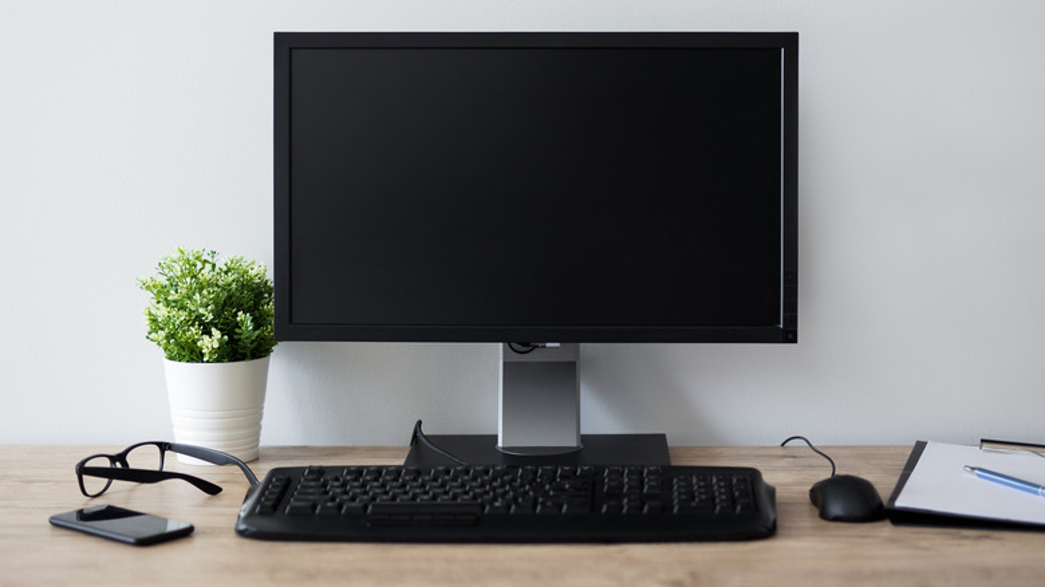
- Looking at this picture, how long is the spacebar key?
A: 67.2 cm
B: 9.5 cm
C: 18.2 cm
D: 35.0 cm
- B
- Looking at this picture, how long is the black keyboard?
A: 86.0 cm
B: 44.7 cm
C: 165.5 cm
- B
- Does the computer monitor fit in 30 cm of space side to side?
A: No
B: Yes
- A
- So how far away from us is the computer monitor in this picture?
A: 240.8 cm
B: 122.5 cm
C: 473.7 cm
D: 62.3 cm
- B
